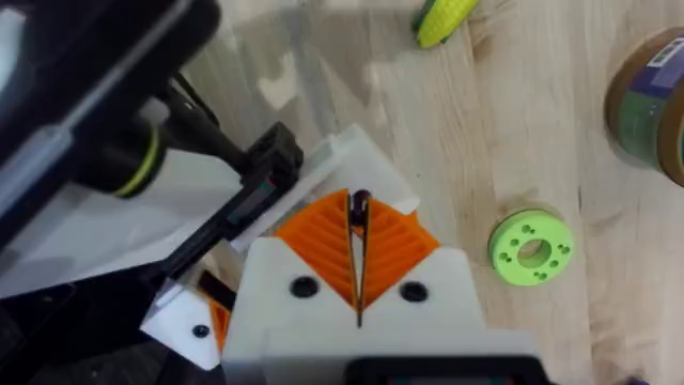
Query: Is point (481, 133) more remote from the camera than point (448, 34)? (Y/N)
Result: Y.
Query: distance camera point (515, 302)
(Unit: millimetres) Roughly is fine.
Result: 473mm.
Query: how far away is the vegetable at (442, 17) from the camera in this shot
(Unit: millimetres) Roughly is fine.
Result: 324mm.
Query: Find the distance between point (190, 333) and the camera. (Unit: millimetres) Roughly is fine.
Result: 236mm.
